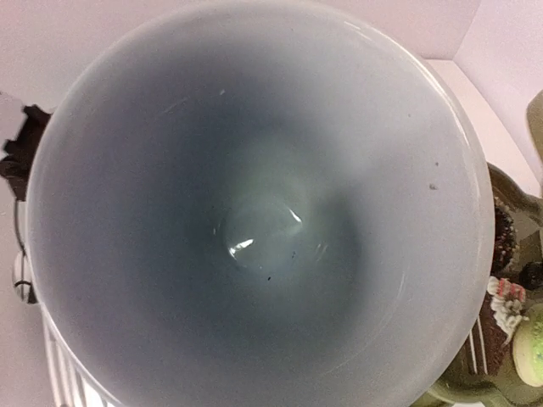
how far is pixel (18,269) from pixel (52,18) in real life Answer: 374 millimeters
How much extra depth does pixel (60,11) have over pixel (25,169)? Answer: 64 millimeters
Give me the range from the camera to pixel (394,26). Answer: 445 millimeters
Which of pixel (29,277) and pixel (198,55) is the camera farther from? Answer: Pixel (29,277)
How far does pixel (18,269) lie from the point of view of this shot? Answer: 301 millimeters
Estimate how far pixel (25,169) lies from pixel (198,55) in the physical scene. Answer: 287 millimeters
